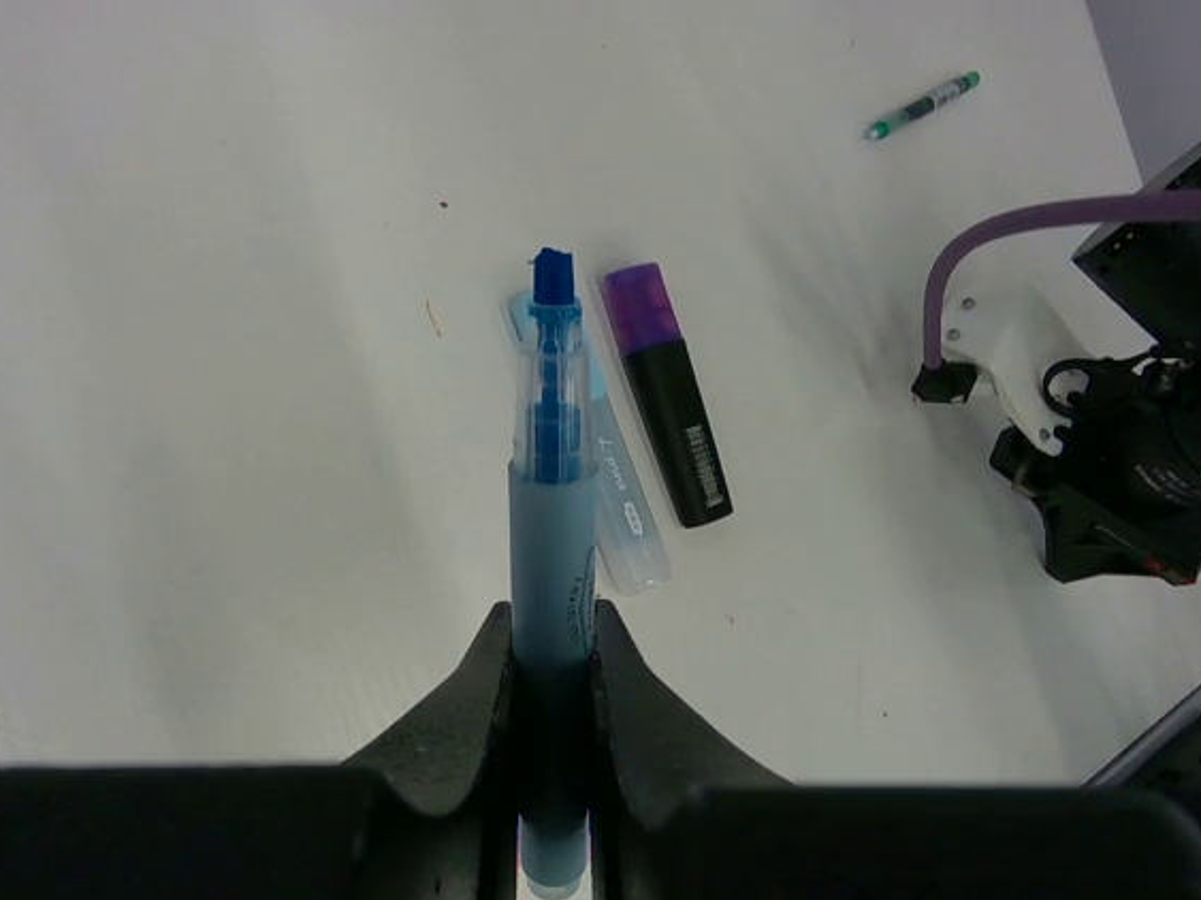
- How wide do my fingers need to spread to hold the stubby marker at (668, 393)?
A: 1.4 centimetres
B: 2.6 centimetres
C: 0.4 centimetres
D: 0.8 centimetres
- B
- What's the physical length of the stubby marker at (668, 393)?
A: 30.5 centimetres
B: 52.1 centimetres
C: 10.5 centimetres
D: 17.9 centimetres
- C
- Which of the stubby marker at (668, 393) or the light blue marker at (555, 643) is the shorter distance from the camera?
A: the stubby marker
B: the light blue marker
- B
